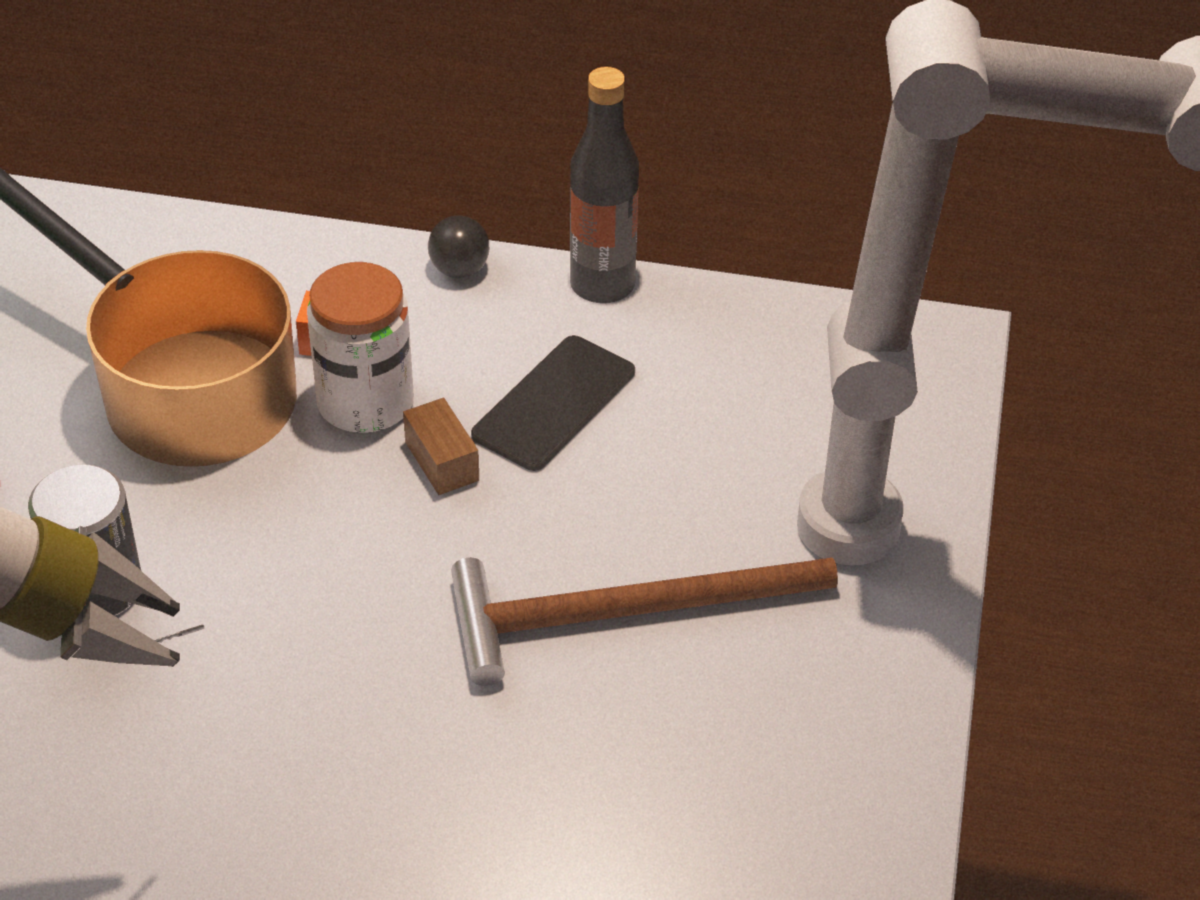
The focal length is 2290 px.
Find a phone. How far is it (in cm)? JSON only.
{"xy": [553, 402], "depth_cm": 197.6}
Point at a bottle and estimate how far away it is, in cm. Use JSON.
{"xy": [604, 197], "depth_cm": 198.4}
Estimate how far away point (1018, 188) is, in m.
3.651
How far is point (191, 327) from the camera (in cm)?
203.2
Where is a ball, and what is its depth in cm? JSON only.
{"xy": [458, 246], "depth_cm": 205.5}
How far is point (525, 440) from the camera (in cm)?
194.4
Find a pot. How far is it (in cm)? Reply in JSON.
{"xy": [181, 344], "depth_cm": 202.5}
